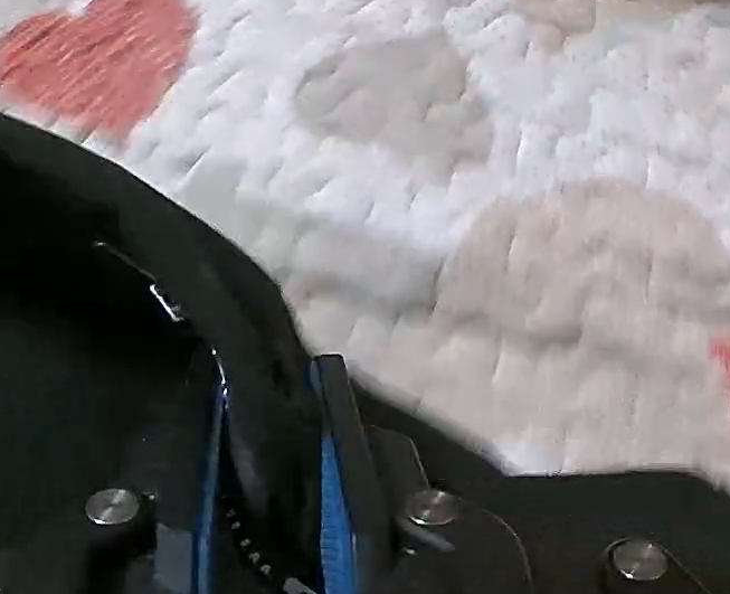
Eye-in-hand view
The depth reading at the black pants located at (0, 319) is 0.16 m.
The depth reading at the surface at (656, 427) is 0.20 m.
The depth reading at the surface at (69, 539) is 0.07 m.
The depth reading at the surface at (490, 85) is 0.24 m.
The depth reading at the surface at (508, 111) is 0.24 m.
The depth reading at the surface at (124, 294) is 0.16 m.
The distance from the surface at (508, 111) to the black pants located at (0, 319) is 0.18 m.
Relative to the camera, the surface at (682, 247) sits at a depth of 0.22 m.
